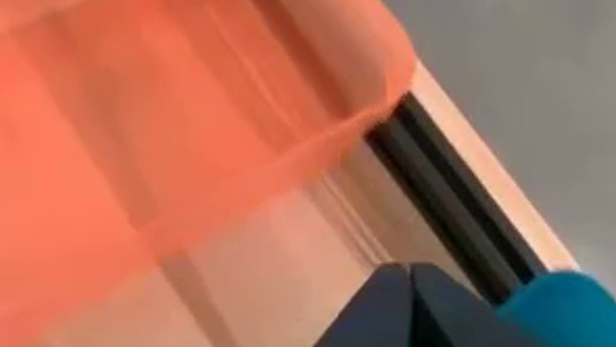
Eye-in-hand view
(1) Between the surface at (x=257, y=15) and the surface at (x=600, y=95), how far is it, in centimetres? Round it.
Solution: 132 cm
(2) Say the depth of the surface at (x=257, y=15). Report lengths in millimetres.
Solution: 286 mm
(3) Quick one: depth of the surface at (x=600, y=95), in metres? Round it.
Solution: 1.43 m
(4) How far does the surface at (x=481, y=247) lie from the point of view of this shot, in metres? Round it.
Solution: 0.26 m
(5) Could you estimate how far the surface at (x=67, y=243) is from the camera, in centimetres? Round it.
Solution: 24 cm
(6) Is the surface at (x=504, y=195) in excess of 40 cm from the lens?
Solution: no
